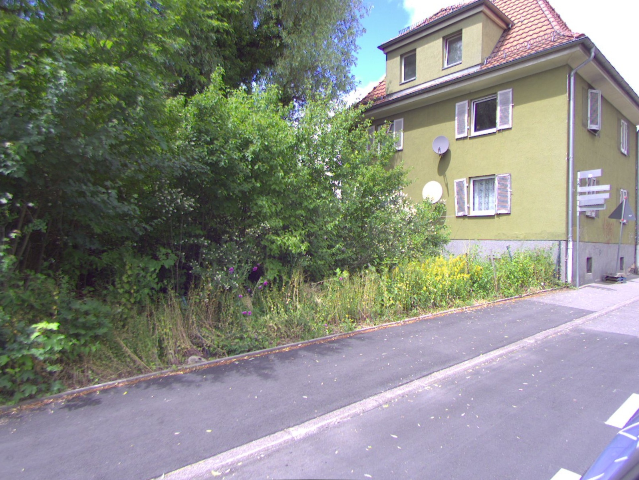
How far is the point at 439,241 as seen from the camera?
12.2m

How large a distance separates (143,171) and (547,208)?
11769mm

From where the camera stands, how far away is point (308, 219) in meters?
7.10

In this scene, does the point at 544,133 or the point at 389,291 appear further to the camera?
the point at 544,133

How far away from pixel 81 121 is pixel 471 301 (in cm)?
752

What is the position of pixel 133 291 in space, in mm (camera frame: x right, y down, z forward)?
(-2419, 637, 5130)

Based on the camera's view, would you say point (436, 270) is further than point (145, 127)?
Yes

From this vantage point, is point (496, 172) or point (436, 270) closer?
point (436, 270)

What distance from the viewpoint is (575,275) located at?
477 inches

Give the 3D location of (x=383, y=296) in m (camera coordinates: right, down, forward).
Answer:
(1.20, 1.02, 7.51)

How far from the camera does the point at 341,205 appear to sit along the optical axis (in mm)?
8130

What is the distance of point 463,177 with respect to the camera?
14436 millimetres

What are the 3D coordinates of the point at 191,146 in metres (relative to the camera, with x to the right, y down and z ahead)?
(-1.84, -1.28, 5.63)

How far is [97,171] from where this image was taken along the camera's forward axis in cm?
457

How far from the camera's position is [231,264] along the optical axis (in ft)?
18.8

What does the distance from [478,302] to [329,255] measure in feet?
11.2

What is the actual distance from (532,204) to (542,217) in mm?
505

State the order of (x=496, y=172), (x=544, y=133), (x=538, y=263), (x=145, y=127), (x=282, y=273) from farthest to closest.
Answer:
(x=496, y=172), (x=544, y=133), (x=538, y=263), (x=282, y=273), (x=145, y=127)

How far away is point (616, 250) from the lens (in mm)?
15404

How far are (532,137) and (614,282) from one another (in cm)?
562

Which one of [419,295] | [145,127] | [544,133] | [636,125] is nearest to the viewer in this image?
[145,127]

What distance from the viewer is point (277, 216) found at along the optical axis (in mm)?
7472

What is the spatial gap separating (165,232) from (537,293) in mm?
9119
